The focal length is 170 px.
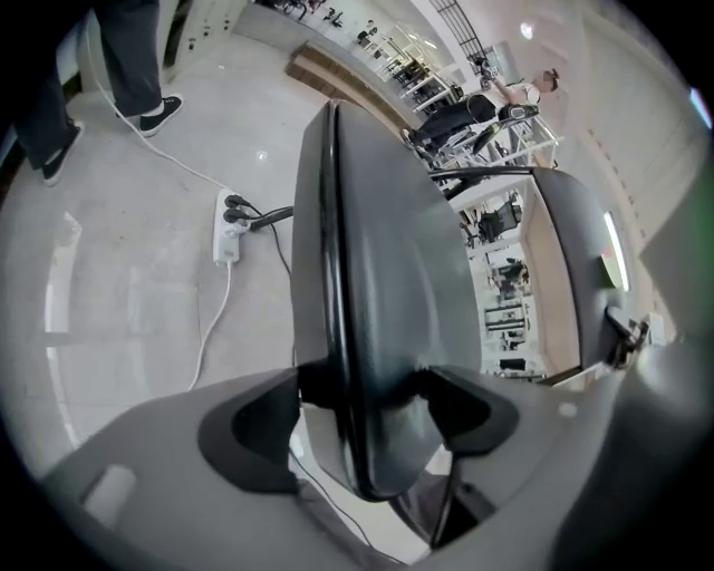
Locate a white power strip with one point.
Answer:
[225,240]

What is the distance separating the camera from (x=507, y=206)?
1.961 metres

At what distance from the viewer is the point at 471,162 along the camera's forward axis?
1.645m
